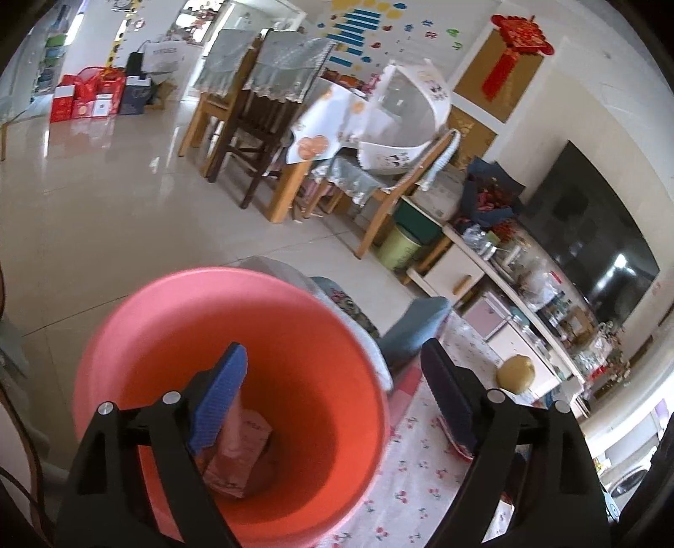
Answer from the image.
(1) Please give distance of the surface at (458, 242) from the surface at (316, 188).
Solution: Straight line: 34.4 inches.
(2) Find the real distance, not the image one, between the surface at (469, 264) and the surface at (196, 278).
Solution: Just about 54.7 inches.
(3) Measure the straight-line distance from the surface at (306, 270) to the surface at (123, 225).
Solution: ~33.9 inches
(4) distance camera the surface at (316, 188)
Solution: 58.2 inches, roughly.
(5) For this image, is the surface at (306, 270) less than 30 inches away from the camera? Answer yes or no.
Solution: No
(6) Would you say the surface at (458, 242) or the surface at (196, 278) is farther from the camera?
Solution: The surface at (458, 242), it's more distant.
